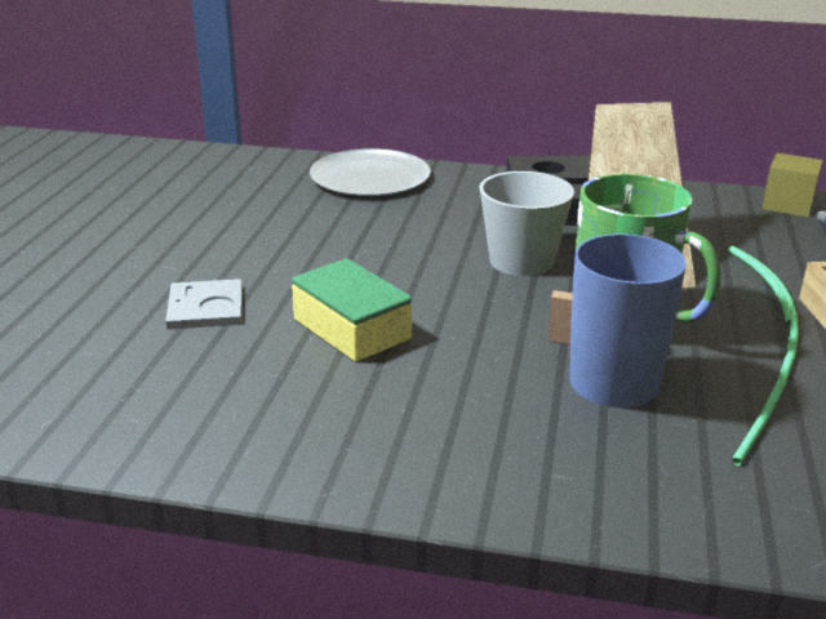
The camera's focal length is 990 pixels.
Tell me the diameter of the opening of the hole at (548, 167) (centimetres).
3.7 centimeters
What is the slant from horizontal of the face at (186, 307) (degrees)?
0°
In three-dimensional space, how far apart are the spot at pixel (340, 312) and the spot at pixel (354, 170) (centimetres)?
39.3 centimeters
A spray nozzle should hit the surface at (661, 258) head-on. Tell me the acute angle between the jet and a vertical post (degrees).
89°
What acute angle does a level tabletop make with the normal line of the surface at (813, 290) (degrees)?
0°
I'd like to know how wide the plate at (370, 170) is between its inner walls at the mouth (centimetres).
13.4 centimeters
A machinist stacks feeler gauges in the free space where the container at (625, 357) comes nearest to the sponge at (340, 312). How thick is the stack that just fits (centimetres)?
13.3 centimeters
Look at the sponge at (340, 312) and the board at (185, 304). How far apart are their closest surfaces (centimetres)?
4.5 centimeters
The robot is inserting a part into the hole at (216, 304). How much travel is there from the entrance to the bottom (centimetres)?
0.3 centimeters
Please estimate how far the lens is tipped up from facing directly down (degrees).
60°
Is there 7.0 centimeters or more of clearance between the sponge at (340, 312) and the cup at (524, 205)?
Yes
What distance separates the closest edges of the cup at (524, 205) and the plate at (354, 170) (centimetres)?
15.4 centimeters
